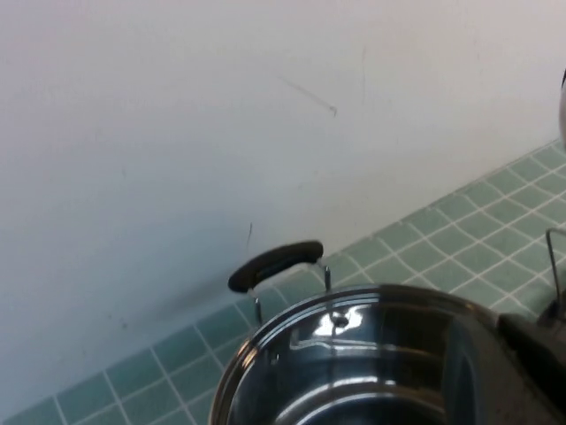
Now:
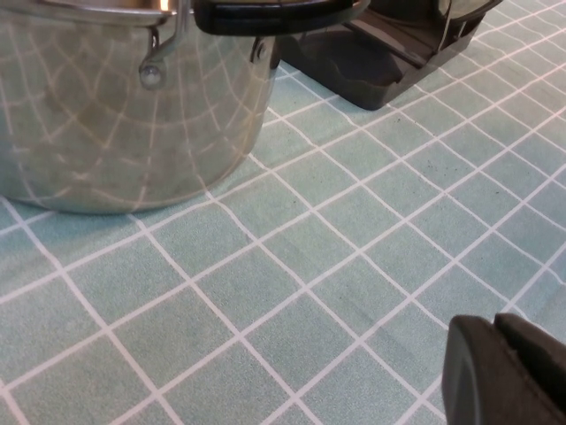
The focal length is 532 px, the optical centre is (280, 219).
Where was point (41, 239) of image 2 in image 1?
out of view
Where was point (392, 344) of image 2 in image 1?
out of view
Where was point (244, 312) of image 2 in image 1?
out of view
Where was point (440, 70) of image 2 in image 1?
out of view
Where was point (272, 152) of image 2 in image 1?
out of view
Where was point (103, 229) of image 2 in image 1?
out of view
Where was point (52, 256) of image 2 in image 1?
out of view
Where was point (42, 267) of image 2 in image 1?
out of view
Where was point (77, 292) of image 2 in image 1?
out of view
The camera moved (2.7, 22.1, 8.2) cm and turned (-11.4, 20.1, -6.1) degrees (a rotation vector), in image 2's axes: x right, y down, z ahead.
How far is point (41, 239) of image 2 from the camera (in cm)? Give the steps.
In image 1: out of view, so can't triangulate
Depth ≈ 28.8 cm
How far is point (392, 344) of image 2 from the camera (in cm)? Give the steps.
In image 1: out of view, so can't triangulate
Depth ≈ 28.9 cm
